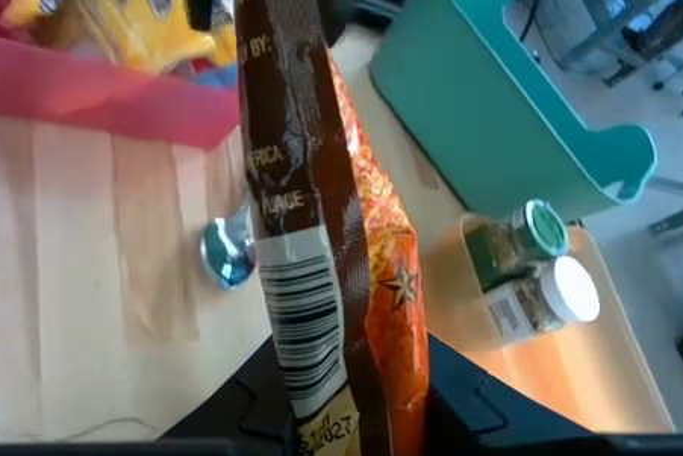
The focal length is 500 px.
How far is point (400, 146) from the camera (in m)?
0.480
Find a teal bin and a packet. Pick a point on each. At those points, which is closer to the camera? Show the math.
Teal bin: at (509, 144), depth ~ 42.6 cm
Packet: at (333, 229), depth ~ 6.6 cm
Compare the depths: 6.6 < 42.6
Closer to the camera: packet
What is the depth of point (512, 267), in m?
0.351
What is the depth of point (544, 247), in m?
0.335
